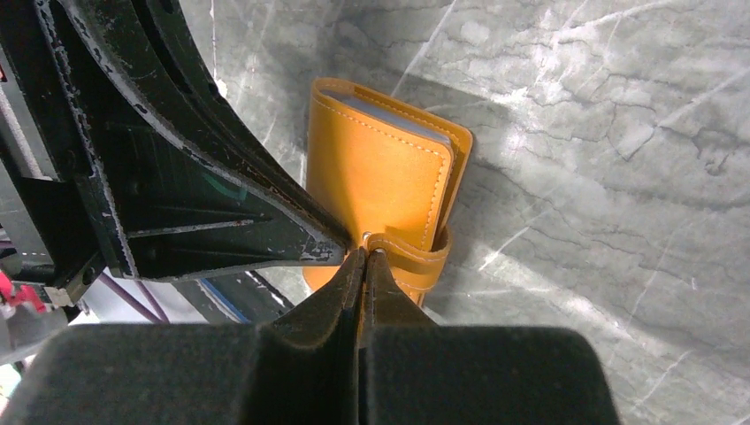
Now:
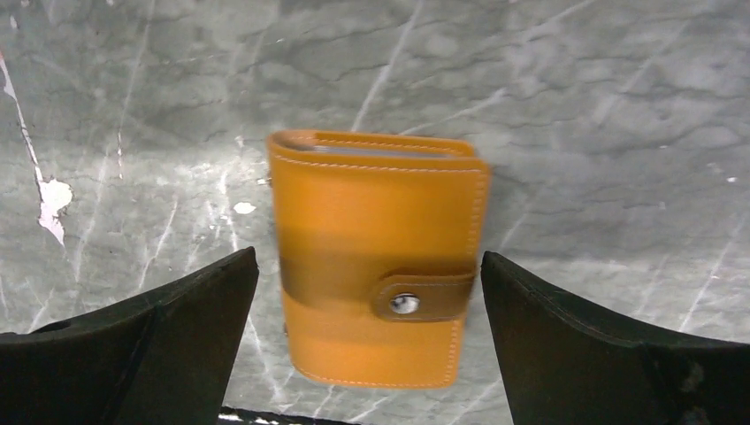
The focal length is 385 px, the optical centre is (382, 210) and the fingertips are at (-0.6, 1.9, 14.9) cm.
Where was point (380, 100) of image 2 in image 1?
[417, 73]
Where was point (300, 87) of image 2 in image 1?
[362, 47]
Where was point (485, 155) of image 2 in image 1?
[494, 151]
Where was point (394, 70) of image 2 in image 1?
[432, 47]
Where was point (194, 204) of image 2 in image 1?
[284, 122]
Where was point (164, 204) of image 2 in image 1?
[268, 116]
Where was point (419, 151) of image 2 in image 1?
[425, 127]
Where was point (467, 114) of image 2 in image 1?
[486, 106]
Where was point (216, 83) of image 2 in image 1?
[311, 32]
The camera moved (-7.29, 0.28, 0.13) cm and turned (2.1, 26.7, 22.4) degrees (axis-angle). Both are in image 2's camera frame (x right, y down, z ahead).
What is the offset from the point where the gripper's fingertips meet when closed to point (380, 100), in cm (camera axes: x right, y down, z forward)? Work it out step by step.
Same point in image 1: (417, 73)
Lens distortion: small
Without the rotation = (417, 73) rotated by (-2.1, -26.7, -22.4) degrees = (176, 109)
Parallax in x = 176 − 380 = -204 px
Pixels from centre = 176 − 382 = -206 px
Depth = (focal length × move right − pixels from centre × move ahead) / parallax = (385 × (-7.29) − (-206) × 0.13) / (-204) = (-2806.65 − (-26.78)) / (-204) = -2779.87 / (-204) = 13.6 cm
Right of the camera = (x − centre x) × depth / focal length = (380 − 382) × 13.6 / 385 = -0.1 cm
Down from the camera = (y − centre y) × depth / focal length = (100 − 210) × 13.6 / 385 = -3.9 cm
Offset = (right, down, depth) − fingertips = (-0.1, -3.9, 13.6) − (-0.6, 1.9, 14.9) = (0.5, -5.8, -1.3) cm
Between the fingers? no
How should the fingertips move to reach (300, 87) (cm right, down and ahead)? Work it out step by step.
Same point in image 1: (362, 47)
Lens distortion: small
Without the rotation = (362, 47) rotated by (-2.1, -26.7, -22.4) degrees = (95, 96)
Parallax in x = 95 − 300 = -205 px
Pixels from centre = 95 − 382 = -287 px
Depth = (focal length × move right − pixels from centre × move ahead) / parallax = (385 × (-7.29) − (-287) × 0.13) / (-205) = (-2806.65 − (-37.31)) / (-205) = -2769.34 / (-205) = 13.5 cm
Right of the camera = (x − centre x) × depth / focal length = (300 − 382) × 13.5 / 385 = -2.9 cm
Down from the camera = (y − centre y) × depth / focal length = (87 − 210) × 13.5 / 385 = -4.3 cm
Offset = (right, down, depth) − fingertips = (-2.9, -4.3, 13.5) − (-0.6, 1.9, 14.9) = (-2.3, -6.2, -1.4) cm
Between the fingers? no
